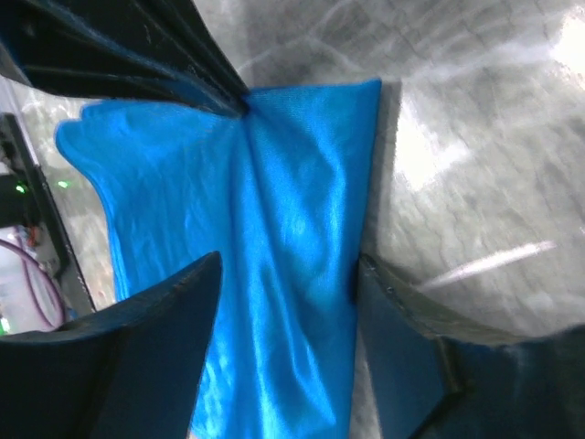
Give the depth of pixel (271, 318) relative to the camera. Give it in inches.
~7.2 inches
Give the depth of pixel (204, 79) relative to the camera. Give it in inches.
~5.1 inches
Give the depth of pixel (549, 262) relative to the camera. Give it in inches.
~4.3 inches
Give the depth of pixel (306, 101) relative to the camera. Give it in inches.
~5.7 inches
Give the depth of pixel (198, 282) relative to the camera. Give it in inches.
~4.5 inches
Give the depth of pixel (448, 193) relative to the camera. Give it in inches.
~4.9 inches
